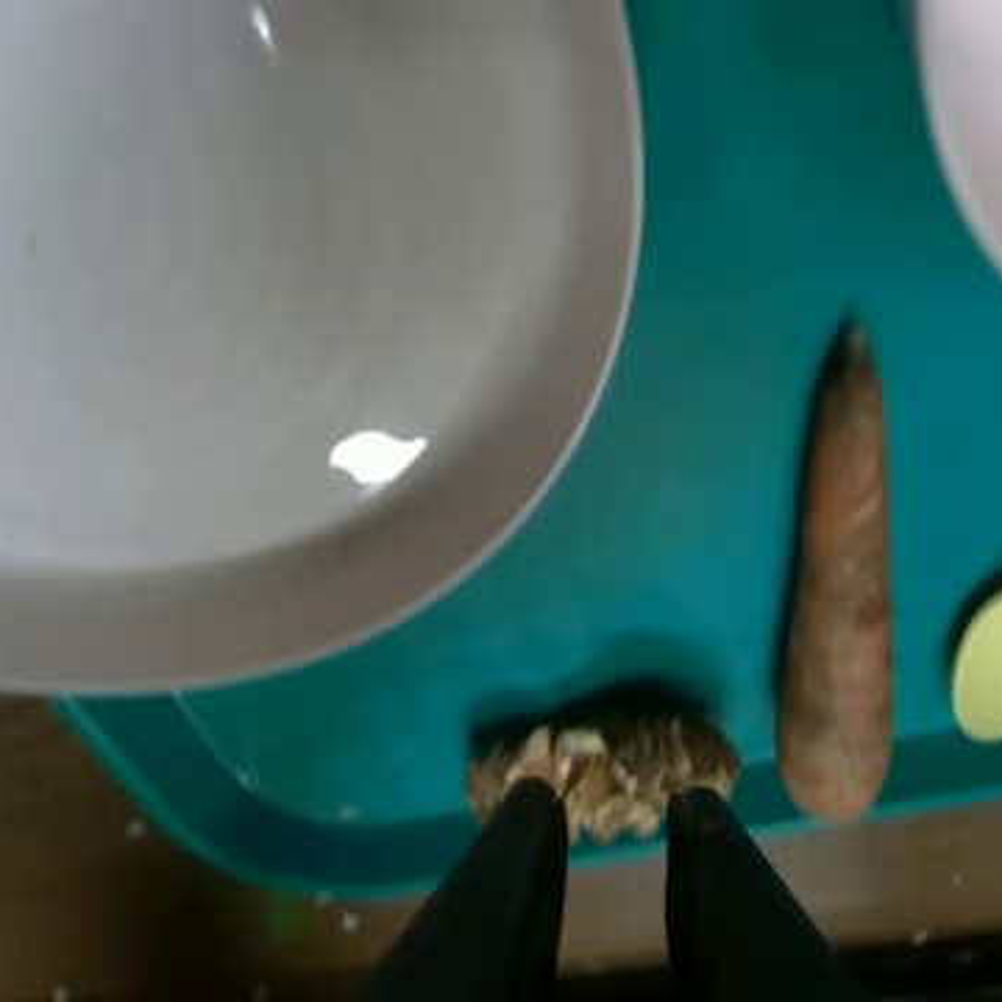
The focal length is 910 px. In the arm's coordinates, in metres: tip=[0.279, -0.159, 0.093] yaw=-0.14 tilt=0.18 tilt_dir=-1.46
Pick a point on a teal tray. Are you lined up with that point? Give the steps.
Teal tray: at (296, 769)
Where the gripper would land: (596, 422)
Error right in the image ~ -0.082 m
Error up in the image ~ -0.119 m
Image right, in the arm's axes = (cos(yaw), sin(yaw)) = (cos(-0.14), sin(-0.14)) = (0.990, -0.140)
Image up, in the arm's axes = (-sin(yaw), cos(yaw)) = (0.140, 0.990)
Move = error right * image right + error up * image up = -0.082 * (0.990, -0.140) + (-0.119) * (0.140, 0.990) = (-0.098, -0.106) m
Target = tip + move = (0.279, -0.159) + (-0.098, -0.106) = (0.181, -0.265) m
Length of the move = sqrt((-0.098)**2 + (-0.106)**2) = 0.144 m
Lined up (within 0.02 m)? 0.144 >= 0.02, so no
